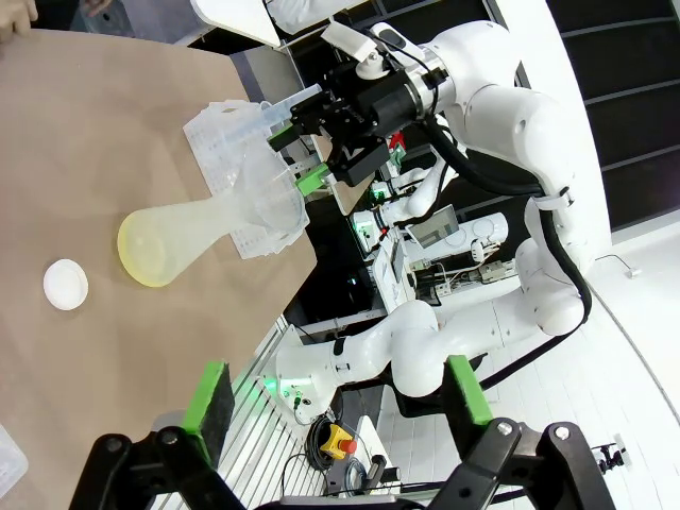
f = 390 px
camera to pixel (405, 46) distance pls
Tell me briefly.
The image puts pixel (405, 46) at a depth of 38.7 cm.
I want to know how far pixel (235, 274) is from the camera. Use a full sentence.
From where the picture was taken, pixel (235, 274) is about 65.6 cm away.
Which is farther away in this picture, pixel (183, 22) or pixel (655, 233)? Use a full sentence.
When pixel (183, 22) and pixel (655, 233) are compared by camera distance, the farther is pixel (655, 233).
Would you say pixel (593, 134) is behind pixel (374, 49), depth-wise, from the camera's view? True or false?
true
Estimate how far from the lens pixel (505, 98) is. Tell me briefly.
The scene depth at pixel (505, 98) is 39.5 cm.
How far is it from pixel (235, 274) over to pixel (405, 46)? Use a full sentence.
In the real scene, pixel (235, 274) and pixel (405, 46) are separated by 45.8 cm, point to point.
